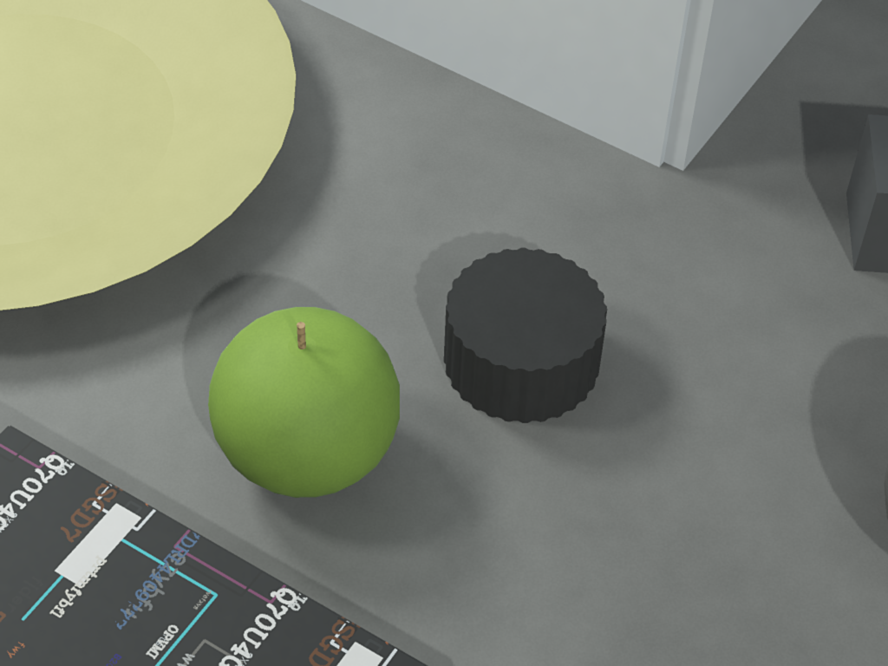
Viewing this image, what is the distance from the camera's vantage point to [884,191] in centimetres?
63.0

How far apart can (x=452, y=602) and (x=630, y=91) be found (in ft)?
0.694

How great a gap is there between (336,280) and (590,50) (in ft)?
0.414

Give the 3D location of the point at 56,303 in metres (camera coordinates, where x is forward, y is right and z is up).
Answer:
(0.641, -0.135, 0.010)

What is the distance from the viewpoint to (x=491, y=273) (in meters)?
0.618

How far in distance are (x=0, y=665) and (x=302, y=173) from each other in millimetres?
237

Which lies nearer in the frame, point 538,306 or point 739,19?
point 538,306

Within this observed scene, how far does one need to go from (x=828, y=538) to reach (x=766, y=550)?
0.021 meters

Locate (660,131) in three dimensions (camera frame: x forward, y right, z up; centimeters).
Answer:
(67.8, 8.0, 7.4)

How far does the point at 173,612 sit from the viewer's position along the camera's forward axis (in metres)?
0.532

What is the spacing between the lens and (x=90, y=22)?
72.9 centimetres

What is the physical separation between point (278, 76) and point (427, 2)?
0.066 meters

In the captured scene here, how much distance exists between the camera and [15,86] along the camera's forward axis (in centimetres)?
70.4

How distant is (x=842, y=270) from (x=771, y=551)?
0.126 metres

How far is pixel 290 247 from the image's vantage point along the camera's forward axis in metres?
0.661

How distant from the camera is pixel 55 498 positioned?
0.556 meters

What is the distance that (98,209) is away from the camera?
0.665 meters

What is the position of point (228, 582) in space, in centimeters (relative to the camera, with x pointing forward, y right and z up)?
(53.9, -6.3, -7.3)

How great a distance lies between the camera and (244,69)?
69.7 centimetres

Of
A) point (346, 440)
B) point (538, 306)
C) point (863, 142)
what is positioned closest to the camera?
point (346, 440)

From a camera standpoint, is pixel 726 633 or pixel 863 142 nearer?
pixel 726 633

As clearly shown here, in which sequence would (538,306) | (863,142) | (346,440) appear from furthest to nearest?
(863,142) > (538,306) > (346,440)

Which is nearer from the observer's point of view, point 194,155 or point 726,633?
point 726,633
